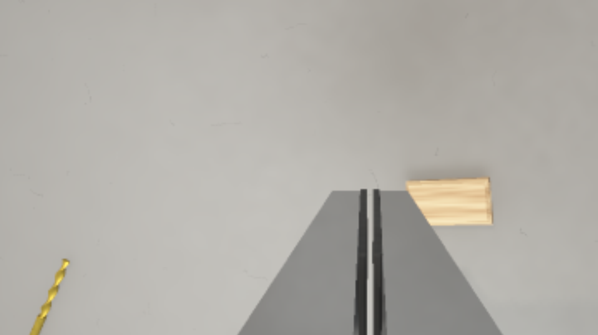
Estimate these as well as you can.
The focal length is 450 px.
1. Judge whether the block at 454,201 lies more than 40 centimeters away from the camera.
Nope
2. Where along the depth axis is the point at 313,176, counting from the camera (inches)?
7.7 inches
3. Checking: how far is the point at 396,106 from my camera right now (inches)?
6.8 inches
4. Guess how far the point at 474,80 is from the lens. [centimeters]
15.7 centimeters
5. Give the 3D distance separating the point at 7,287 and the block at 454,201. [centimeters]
27.3 centimeters
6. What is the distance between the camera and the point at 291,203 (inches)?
7.9 inches
